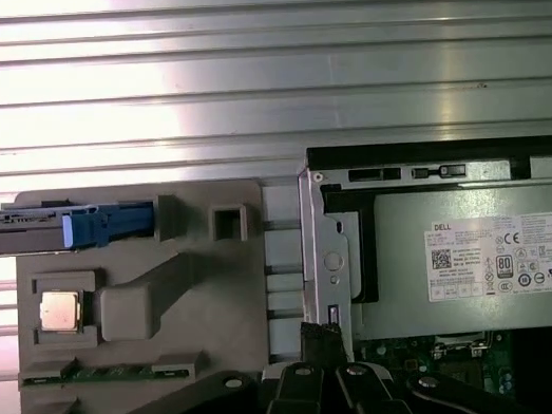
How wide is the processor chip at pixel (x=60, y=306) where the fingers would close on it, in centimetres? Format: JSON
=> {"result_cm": 3.3}
